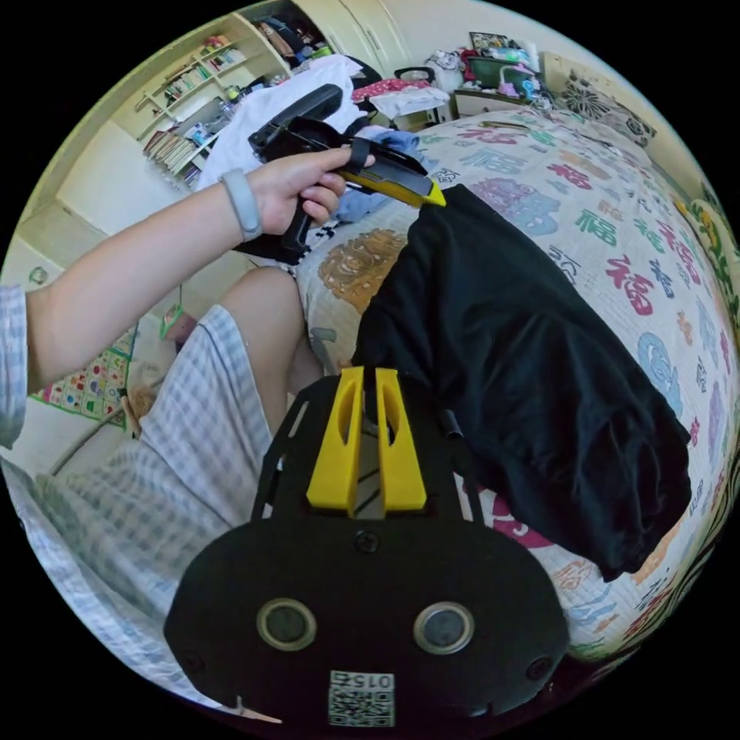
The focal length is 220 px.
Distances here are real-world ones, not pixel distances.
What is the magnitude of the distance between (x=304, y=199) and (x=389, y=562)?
0.839ft

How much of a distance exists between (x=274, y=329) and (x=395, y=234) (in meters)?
0.189

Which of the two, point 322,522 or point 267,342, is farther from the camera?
point 267,342

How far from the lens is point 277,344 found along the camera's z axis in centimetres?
22.0

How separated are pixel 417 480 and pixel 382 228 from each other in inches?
11.83

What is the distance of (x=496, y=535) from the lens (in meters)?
0.043

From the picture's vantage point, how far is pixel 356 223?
0.901ft

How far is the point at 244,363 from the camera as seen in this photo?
7.27 inches

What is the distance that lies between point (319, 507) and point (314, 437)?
0.027 meters

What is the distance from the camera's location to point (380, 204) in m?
0.278

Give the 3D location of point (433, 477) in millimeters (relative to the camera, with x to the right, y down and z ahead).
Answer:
(22, 34, 65)

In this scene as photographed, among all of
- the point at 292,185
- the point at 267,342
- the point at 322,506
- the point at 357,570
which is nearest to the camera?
the point at 357,570

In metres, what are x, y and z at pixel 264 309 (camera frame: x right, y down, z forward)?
(-0.112, -0.070, 0.212)

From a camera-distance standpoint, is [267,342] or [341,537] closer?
[341,537]

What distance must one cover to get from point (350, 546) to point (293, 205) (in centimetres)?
24.6

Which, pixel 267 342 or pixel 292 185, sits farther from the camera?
pixel 267 342

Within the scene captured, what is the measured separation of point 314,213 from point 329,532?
234 millimetres

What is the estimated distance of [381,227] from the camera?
0.843 ft

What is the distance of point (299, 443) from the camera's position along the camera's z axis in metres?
0.077

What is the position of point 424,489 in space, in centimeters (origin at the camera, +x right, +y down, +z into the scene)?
(1.8, 3.6, 6.1)

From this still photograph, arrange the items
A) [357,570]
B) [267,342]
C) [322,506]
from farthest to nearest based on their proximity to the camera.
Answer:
[267,342], [322,506], [357,570]

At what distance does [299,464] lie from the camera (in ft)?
0.228

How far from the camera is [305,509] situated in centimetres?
5.8
